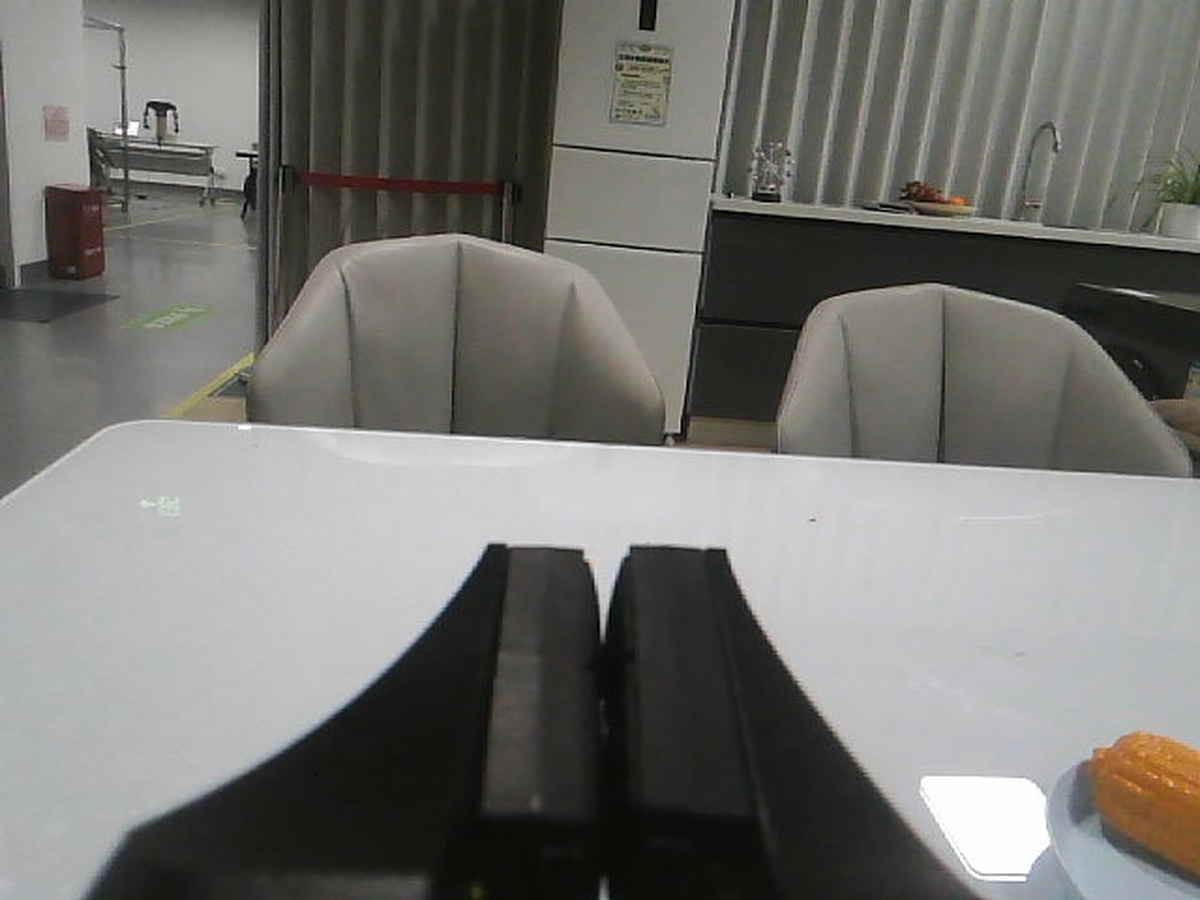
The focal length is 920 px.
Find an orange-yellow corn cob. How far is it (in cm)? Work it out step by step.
Pixel: (1144, 777)
Edges: (1144, 734), (1144, 846)
Apparent size = 846 - 734 = 112 px
Physical size ~ 4.8 cm
Distance from the camera = focal length * physical size / apparent size = 920 * 4.8 / 112 = 39.4 cm
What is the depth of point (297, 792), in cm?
6.6
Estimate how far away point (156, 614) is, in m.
0.541
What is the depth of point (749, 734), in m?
0.078
